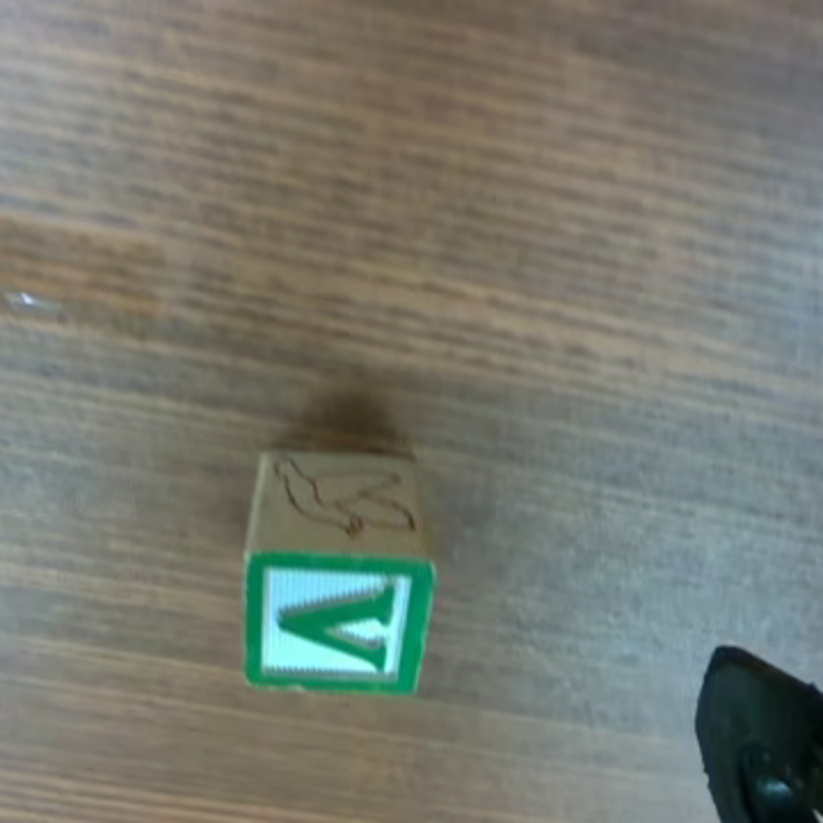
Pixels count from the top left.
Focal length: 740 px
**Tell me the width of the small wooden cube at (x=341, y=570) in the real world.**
1.1 inches

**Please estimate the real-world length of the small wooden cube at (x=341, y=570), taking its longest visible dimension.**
1.6 inches

